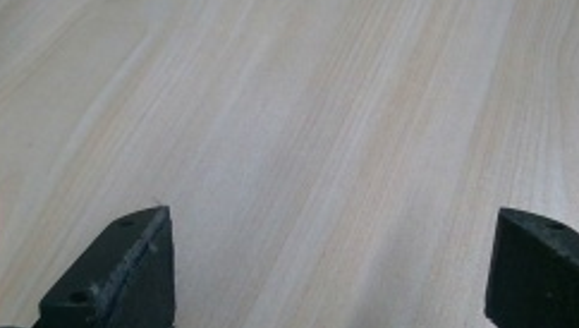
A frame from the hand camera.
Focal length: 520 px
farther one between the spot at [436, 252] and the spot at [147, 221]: The spot at [436, 252].
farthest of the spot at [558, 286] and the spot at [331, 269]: The spot at [331, 269].
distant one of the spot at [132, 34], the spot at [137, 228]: The spot at [132, 34].
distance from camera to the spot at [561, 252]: 3.2 inches.
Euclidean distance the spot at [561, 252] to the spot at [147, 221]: 2.7 inches.
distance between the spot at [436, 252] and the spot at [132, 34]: 5.3 inches.
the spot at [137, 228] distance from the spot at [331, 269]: 3.0 inches.
